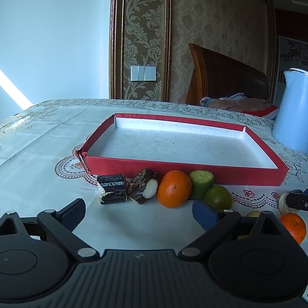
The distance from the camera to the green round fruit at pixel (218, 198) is 18.2 centimeters.
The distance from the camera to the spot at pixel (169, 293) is 4.0 centimeters.
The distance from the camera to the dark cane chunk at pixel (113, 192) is 18.3 centimeters.
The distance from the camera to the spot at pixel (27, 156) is 26.6 centimeters.
